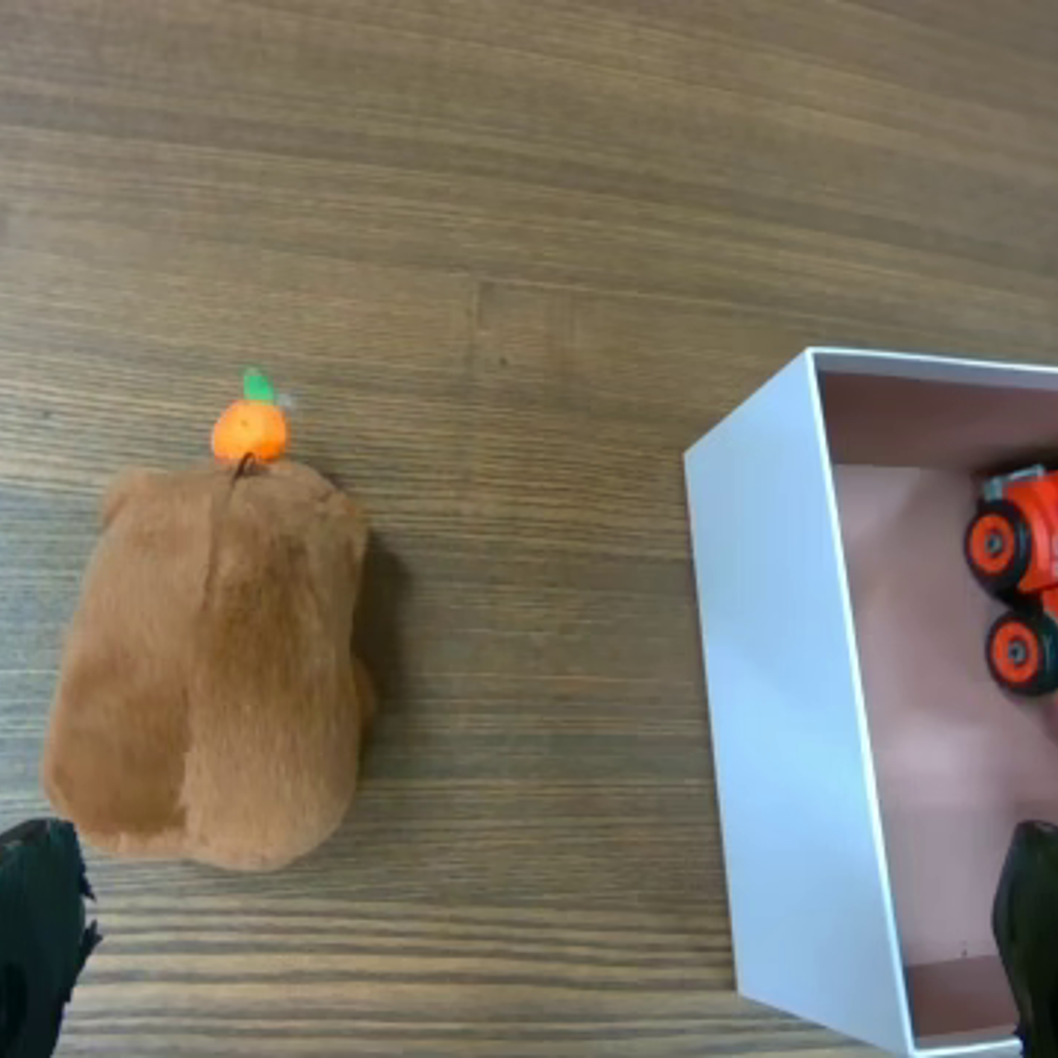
the brown plush at [213, 700] width:
7.3 cm
depth reading for the brown plush at [213, 700]:
21.4 cm
